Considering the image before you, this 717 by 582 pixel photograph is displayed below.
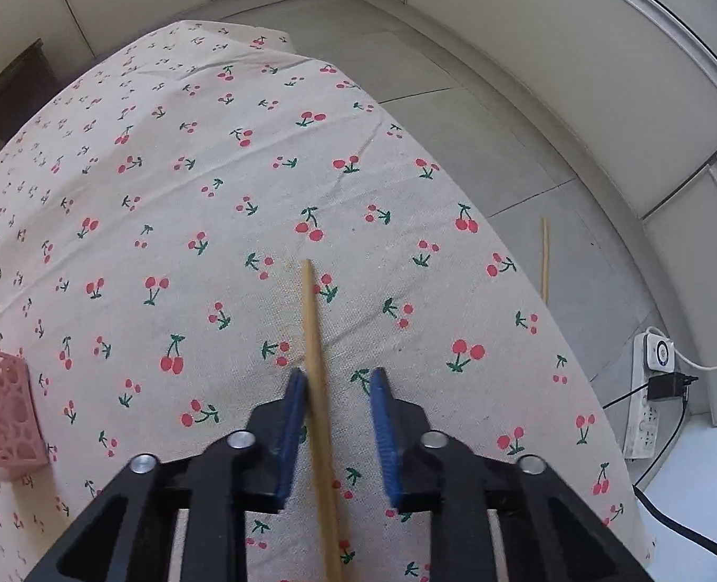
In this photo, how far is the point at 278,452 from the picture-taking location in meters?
0.077

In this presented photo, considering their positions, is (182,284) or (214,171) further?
(214,171)

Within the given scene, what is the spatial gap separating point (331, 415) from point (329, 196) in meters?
0.101

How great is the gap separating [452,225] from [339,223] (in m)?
0.055

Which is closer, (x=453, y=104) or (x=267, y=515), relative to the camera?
(x=267, y=515)

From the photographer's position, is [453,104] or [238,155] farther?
[453,104]

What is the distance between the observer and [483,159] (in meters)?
0.508

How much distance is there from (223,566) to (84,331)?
0.496ft

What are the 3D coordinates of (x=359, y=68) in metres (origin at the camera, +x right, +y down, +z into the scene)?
(0.009, -0.485, 0.588)

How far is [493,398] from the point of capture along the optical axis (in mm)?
125

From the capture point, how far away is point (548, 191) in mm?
497

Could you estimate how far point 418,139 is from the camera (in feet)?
1.688

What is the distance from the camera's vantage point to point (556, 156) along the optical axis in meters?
0.533

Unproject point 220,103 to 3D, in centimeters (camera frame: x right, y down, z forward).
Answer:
(-9.1, -12.8, 17.8)

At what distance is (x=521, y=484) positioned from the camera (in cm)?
6.2

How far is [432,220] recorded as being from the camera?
15.3 cm

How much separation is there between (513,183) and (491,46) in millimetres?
314

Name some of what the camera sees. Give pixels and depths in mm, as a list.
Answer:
- cherry-print tablecloth (182, 194): 153 mm
- single wooden chopstick (311, 325): 130 mm
